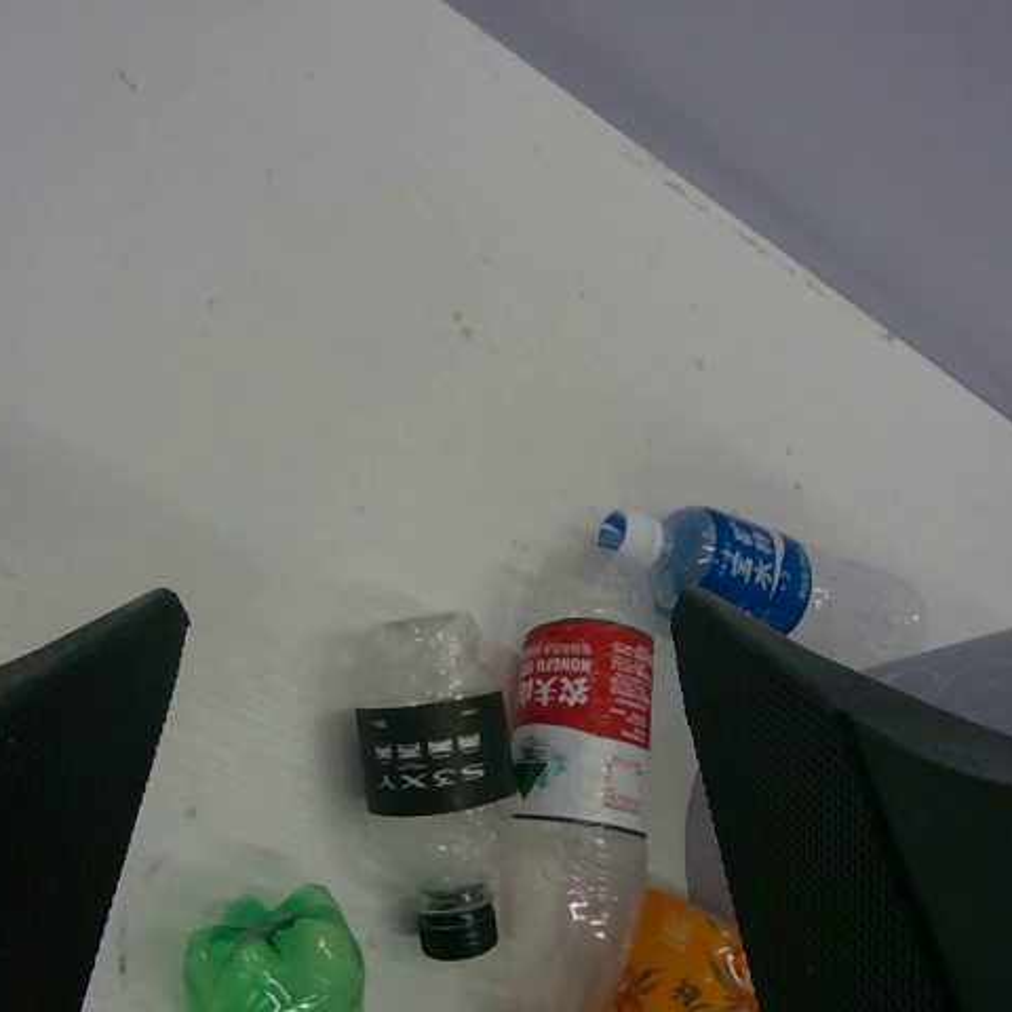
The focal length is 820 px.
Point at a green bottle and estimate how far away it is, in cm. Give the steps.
Position in the image: (292, 958)
Opposite edges: (186, 948), (359, 948)
Size in the image = 359 - 186 = 173 px
Real size: about 5.8 cm
Depth = focal length * real size / size in the image = 820 * 5.8 / 173 = 27.5 cm
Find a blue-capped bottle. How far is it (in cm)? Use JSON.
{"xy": [840, 606], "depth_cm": 45.6}
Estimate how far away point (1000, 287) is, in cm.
65.9
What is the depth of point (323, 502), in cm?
39.1
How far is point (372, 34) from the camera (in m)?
0.506
